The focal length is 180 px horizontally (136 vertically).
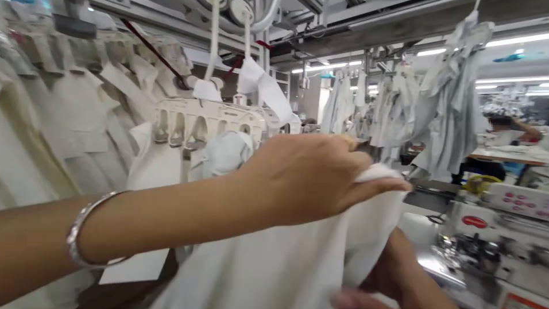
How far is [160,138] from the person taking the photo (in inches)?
18.09

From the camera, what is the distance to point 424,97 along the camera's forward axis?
3.383 feet

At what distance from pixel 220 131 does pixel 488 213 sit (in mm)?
535

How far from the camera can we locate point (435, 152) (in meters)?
1.15

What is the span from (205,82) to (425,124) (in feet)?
4.95

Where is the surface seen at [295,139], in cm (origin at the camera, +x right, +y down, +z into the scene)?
(1.5, -1.4, 13.0)

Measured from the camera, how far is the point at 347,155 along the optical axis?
11.5 cm

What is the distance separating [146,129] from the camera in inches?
16.59

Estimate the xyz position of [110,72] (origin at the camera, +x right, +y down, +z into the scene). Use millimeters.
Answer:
(-450, -302, 536)

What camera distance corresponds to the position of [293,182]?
4.64 inches

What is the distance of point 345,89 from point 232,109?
1713mm

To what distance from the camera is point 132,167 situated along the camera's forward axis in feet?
1.58

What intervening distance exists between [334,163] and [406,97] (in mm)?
1855

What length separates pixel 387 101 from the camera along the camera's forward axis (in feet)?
6.10

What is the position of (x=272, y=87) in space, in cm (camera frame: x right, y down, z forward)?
(-0.3, -17.0, 34.1)

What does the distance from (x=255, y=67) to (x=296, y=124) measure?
0.17 metres

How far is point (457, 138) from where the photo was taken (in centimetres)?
104.0
